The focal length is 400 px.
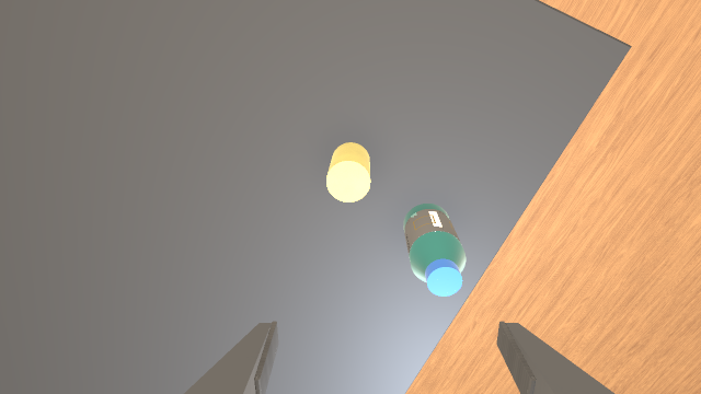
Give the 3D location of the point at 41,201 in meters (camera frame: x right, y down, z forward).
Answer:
(-0.349, 0.006, 0.451)

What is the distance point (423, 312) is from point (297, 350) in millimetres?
171

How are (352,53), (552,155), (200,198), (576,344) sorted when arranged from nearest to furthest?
1. (352,53)
2. (552,155)
3. (200,198)
4. (576,344)

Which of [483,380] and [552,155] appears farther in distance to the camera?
[483,380]

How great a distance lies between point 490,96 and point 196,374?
50.6cm

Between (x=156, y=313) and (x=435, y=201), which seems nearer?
(x=435, y=201)

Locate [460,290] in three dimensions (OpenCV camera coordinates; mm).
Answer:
(131, 111, 476)

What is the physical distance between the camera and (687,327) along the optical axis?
1396 mm

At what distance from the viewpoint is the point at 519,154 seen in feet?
1.35

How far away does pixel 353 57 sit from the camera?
38.1cm

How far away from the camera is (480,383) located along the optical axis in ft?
5.01

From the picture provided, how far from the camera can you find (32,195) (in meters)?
0.45

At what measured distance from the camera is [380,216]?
17.43 inches

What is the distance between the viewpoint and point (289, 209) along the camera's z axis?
0.44 meters

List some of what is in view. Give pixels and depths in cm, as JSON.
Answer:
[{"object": "bottle", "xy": [434, 248], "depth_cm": 35.7}, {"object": "cylinder", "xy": [349, 173], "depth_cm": 35.7}]

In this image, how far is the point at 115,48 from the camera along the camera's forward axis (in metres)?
0.39

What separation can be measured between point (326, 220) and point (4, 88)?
0.35 metres

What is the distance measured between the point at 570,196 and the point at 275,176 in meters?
1.10
